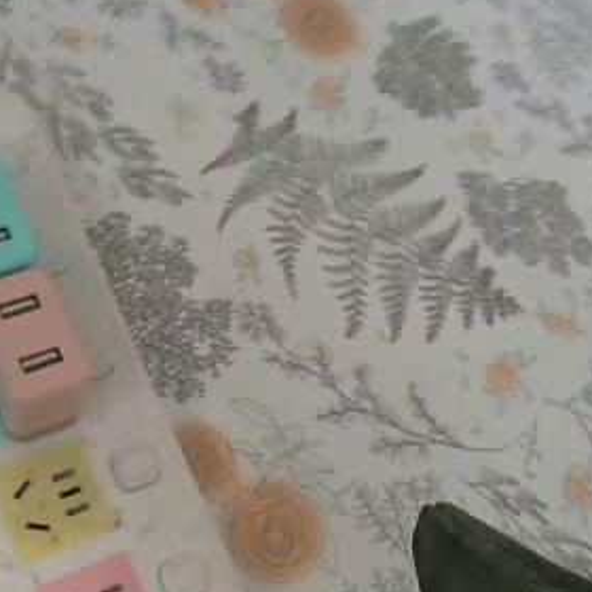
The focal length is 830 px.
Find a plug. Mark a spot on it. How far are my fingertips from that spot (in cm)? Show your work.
Where the fingertips would meet: at (193, 518), depth ≈ 14.9 cm
Plug: at (26, 345), depth ≈ 24.5 cm
Ahead = object depth - fingertip depth = 24.5 - 14.9 = 9.6 cm
Right of the fingertips ≈ -5.0 cm
Down from the fingertips ≈ -3.8 cm
Straight-line distance = sqrt(ahead^2 + right^2 + down^2) = sqrt(9.6^2 + (-5.0)^2 + (-3.8)^2) = 11.5 cm
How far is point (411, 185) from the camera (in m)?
0.390
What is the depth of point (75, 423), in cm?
28.8
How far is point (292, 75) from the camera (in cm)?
39.3
